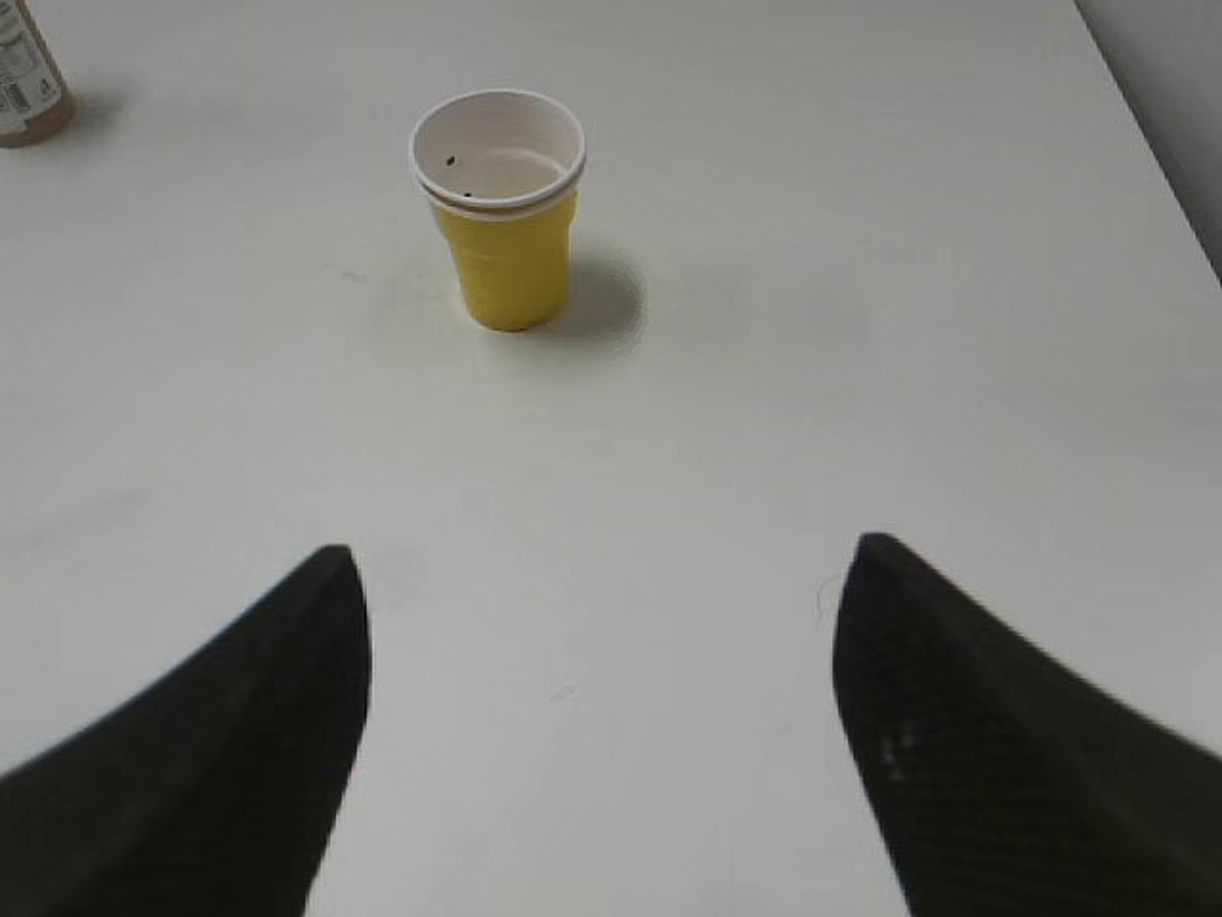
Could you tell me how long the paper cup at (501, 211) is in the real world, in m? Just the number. 0.097
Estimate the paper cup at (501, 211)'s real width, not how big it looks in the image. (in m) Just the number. 0.059
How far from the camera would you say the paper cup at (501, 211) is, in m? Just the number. 0.354
